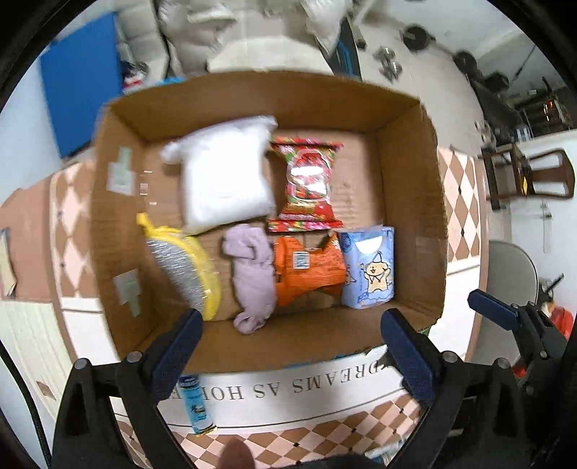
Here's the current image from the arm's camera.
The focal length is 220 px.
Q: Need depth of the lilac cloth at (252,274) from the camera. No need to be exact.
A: 22 cm
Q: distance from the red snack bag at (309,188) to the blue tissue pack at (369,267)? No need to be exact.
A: 12 cm
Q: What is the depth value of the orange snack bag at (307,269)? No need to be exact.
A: 21 cm
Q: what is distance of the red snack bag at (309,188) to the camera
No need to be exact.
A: 22 cm
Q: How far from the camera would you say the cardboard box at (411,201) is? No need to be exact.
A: 23 cm
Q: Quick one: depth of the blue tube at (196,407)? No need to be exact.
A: 22 cm
